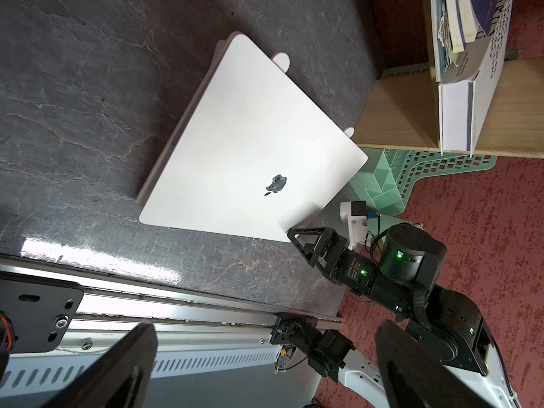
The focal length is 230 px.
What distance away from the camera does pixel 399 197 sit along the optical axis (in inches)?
29.09

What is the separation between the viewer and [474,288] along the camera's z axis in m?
0.684

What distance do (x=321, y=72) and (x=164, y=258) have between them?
0.451 m

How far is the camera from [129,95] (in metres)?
0.257

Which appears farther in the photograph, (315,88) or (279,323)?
(279,323)

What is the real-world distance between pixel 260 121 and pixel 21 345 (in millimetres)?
259

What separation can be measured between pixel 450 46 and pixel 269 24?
26.3cm

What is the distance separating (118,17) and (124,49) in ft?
0.090

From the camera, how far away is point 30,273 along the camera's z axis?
0.745 feet

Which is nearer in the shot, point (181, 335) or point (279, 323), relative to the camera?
point (181, 335)

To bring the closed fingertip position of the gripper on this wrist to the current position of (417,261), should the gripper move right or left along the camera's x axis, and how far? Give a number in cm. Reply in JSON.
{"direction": "right", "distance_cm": 18.6}

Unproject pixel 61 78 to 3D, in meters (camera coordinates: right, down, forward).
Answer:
(-0.205, -0.115, 0.215)

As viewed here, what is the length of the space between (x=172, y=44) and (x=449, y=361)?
1.644 ft

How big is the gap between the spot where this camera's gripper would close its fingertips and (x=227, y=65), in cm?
20.1

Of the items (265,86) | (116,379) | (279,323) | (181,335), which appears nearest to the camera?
(116,379)

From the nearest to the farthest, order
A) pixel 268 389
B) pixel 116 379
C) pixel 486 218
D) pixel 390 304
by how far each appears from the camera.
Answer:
1. pixel 116 379
2. pixel 390 304
3. pixel 268 389
4. pixel 486 218

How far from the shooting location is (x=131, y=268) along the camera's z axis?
0.975ft

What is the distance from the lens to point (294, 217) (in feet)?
1.447

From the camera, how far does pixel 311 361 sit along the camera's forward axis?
0.518 meters

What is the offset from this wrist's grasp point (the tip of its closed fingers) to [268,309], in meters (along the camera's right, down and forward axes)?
(-0.006, 0.176, 0.429)

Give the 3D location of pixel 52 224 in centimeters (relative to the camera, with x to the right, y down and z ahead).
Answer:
(-23.2, 2.1, 23.3)

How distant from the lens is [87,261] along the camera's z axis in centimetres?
26.1

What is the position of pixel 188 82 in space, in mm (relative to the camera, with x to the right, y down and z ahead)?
(-111, -151, 300)

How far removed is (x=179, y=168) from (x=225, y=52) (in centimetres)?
11.9

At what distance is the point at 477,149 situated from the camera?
44.2cm

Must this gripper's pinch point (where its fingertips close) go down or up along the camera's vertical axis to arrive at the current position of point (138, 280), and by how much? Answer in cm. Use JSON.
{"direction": "down", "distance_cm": 4.8}

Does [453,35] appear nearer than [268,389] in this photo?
Yes
